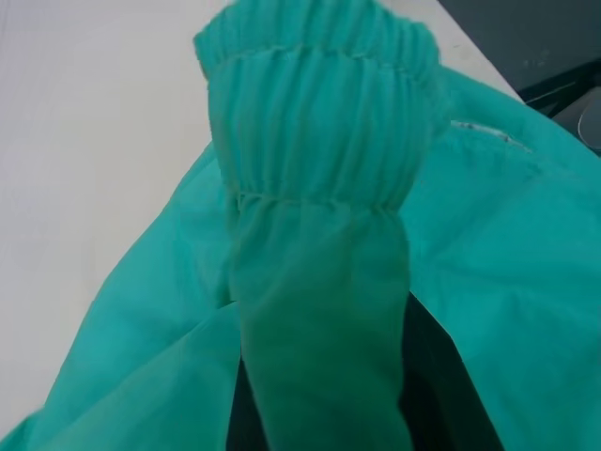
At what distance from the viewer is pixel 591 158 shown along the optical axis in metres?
0.136

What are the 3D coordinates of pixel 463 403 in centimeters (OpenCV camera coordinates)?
(2.6, 2.9, 5.9)

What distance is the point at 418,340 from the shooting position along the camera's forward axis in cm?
6.6

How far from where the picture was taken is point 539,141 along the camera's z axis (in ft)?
0.466

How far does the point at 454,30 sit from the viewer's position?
23.6 cm

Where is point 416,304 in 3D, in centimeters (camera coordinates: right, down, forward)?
(2.2, 1.5, 6.9)

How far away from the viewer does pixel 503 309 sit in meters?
0.111

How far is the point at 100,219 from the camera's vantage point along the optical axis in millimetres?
222

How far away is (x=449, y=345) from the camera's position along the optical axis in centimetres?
6.6

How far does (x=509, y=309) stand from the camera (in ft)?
0.362

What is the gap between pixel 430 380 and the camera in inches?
2.40
